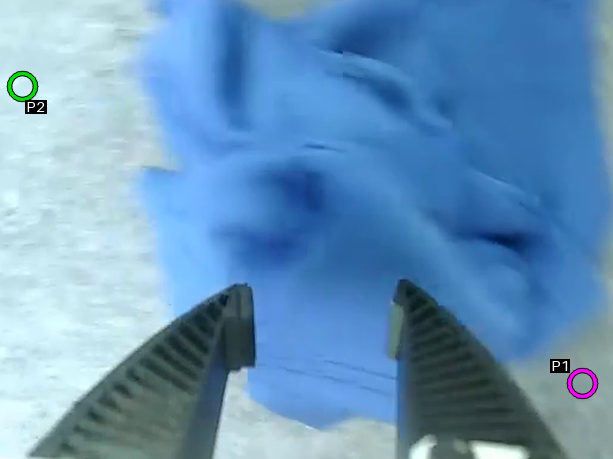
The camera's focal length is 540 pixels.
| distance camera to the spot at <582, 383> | 23.4 centimetres |
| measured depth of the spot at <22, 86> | 19.5 centimetres |
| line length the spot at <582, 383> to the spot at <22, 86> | 25.4 centimetres |
